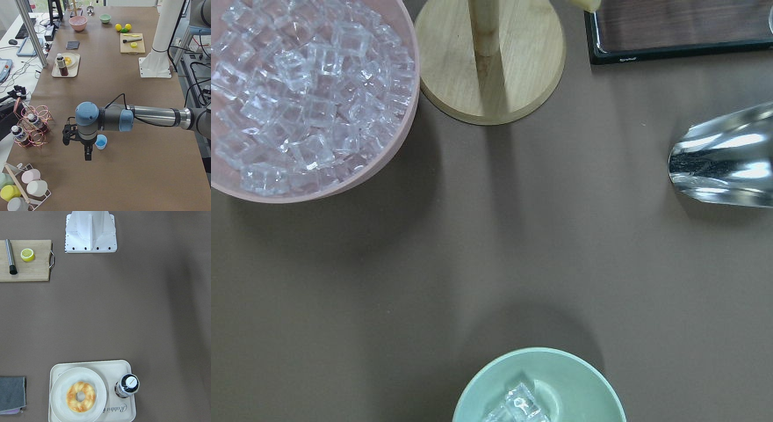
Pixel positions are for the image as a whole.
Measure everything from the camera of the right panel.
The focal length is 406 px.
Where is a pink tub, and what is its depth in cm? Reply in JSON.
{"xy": [400, 141], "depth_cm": 31.2}
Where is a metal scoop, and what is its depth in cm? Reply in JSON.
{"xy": [724, 154], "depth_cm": 36.0}
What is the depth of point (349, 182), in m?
0.286
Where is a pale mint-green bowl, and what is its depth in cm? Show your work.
Location: (562, 378)
Edge pixels: (467, 384), (609, 384)
Size in the image = 609 - 467 = 142 px
Actual size ≈ 11.2 cm
Distance from the camera = focal length * actual size / size in the image = 406 * 11.2 / 142 = 32.0 cm
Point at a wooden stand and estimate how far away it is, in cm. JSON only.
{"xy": [492, 62], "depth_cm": 38.4}
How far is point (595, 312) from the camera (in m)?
0.369
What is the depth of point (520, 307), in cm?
37.0
